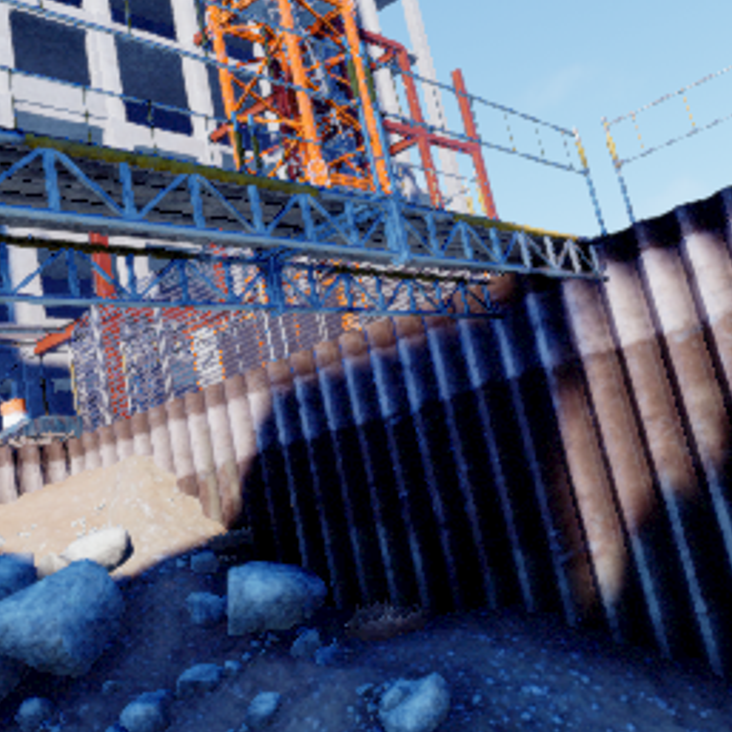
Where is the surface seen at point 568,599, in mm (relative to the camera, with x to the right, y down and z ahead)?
(2264, 2546, 10460)

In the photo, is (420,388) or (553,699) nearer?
(553,699)

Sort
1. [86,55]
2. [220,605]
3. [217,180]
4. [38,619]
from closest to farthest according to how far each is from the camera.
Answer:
[217,180]
[38,619]
[220,605]
[86,55]

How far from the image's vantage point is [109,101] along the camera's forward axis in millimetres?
29914

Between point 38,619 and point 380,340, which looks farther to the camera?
point 380,340

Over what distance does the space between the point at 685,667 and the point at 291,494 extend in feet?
19.1

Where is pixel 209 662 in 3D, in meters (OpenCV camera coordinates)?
(-1.78, 3.32, 10.90)

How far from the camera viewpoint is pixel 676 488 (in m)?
9.62

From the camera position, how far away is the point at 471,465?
11322 mm

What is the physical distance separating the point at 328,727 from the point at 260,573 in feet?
8.35

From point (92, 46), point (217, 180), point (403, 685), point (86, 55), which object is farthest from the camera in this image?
point (86, 55)

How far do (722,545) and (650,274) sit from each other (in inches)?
112

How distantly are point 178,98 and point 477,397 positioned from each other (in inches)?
1176

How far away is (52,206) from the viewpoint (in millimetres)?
4928

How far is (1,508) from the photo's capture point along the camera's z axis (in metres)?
16.0

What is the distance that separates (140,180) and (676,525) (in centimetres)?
660

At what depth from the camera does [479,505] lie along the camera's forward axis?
11.2 m

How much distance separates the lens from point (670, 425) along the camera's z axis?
9.71m

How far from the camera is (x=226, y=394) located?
46.6ft

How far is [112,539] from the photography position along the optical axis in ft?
43.7

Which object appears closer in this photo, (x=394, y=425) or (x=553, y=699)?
(x=553, y=699)

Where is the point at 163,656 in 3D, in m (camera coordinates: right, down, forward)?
(-2.36, 3.33, 11.17)

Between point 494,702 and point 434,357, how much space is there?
4101 millimetres
